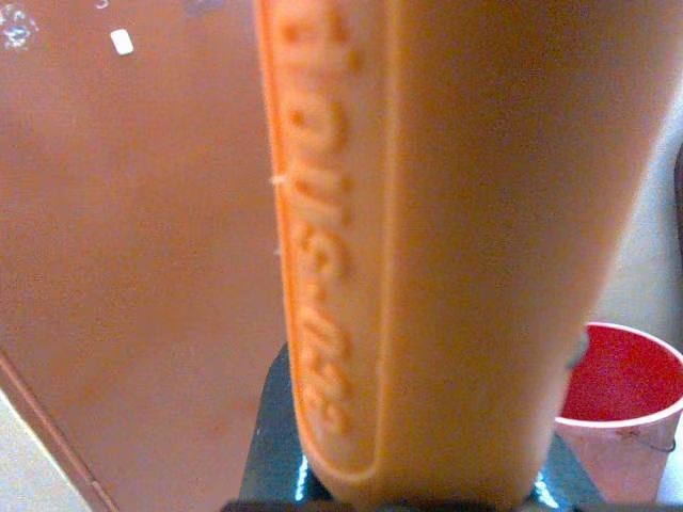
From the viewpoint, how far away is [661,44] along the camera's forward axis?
0.040 metres

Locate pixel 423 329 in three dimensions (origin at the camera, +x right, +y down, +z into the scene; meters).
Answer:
(0.009, 0.008, 0.049)

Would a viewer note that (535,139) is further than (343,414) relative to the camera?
No

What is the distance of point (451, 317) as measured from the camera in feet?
0.157

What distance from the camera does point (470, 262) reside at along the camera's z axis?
4.5 cm

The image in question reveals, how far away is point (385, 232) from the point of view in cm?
4.7

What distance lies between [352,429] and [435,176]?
0.038 meters

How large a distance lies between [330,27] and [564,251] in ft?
0.110

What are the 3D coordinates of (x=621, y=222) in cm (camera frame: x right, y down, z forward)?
(3.3, -0.4, 5.1)

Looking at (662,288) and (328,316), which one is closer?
(328,316)

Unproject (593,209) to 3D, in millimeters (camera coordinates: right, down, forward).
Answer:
(27, -5, 47)

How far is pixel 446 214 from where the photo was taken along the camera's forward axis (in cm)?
4.4

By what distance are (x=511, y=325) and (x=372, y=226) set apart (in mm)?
19

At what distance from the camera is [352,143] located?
45 mm

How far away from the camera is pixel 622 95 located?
0.042 meters

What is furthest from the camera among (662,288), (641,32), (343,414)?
(662,288)

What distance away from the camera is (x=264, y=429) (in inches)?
2.88

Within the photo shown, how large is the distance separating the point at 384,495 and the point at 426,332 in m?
0.030

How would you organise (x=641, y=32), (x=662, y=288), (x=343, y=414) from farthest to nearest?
(x=662, y=288) > (x=343, y=414) > (x=641, y=32)

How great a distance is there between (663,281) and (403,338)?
1.037m

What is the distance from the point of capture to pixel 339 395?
2.39 inches

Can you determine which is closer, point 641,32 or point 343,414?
point 641,32
